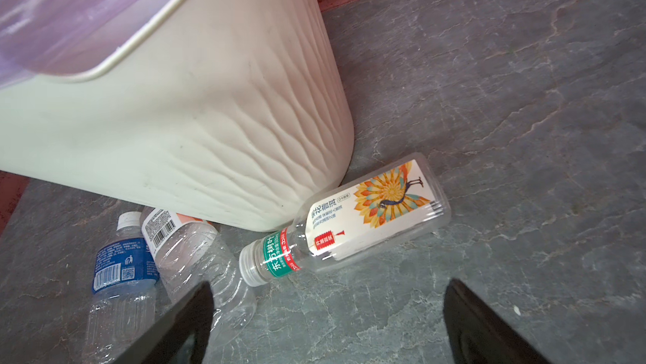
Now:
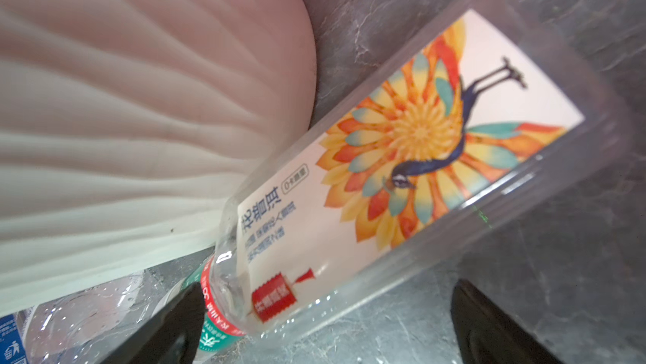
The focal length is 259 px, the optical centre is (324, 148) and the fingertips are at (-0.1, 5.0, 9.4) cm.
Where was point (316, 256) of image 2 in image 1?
[347, 226]
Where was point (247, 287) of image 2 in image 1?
[312, 235]
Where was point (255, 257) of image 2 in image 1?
[319, 224]
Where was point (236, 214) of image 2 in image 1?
[310, 207]
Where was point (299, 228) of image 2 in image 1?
[342, 215]
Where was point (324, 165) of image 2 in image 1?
[356, 195]
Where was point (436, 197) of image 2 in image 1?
[392, 213]
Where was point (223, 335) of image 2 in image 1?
[284, 265]
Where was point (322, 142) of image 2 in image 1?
[357, 186]
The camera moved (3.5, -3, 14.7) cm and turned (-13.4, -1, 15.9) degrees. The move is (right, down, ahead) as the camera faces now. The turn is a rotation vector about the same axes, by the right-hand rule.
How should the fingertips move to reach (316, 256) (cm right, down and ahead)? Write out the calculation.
Match in image 1: (347, 226)
Lens distortion: small
With the camera's turn undone = (347, 226) rotated by (13.4, 1, -15.9) degrees = (362, 155)
Shift in y = 155 - 256 = -101 px
Pixels from centre = 155 - 148 = 7 px
Depth = (focal length * move down - pixels from centre * move ahead) / shift = (259 * (-3) - 7 * 14.7) / (-101) = (-777 - 102.9) / (-101) = -879.9 / (-101) = 8.7 cm
Right of the camera ≈ -0.3 cm
Down from the camera ≈ 3.4 cm
Offset = (right, down, depth) - fingertips = (-0.3, 3.4, 8.7) - (-0.1, 5.0, 9.4) = (-0.2, -1.6, -0.7) cm
Would closing now pinch that exact spot? maybe
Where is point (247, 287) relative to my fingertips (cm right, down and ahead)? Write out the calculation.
Match in image 1: (312, 235)
Lens distortion: small
With the camera's turn undone = (312, 235) rotated by (13.4, 1, -15.9) degrees = (332, 171)
Shift in y = 171 - 287 = -116 px
Pixels from centre = 171 - 148 = 23 px
Depth = (focal length * move down - pixels from centre * move ahead) / shift = (259 * (-3) - 23 * 14.7) / (-116) = (-777 - 338.1) / (-116) = -1115.1 / (-116) = 9.6 cm
Right of the camera ≈ -2.9 cm
Down from the camera ≈ 4.9 cm
Offset = (right, down, depth) - fingertips = (-2.9, 4.9, 9.6) - (-0.1, 5.0, 9.4) = (-2.8, -0.1, 0.2) cm
Would closing now pinch that exact spot? maybe
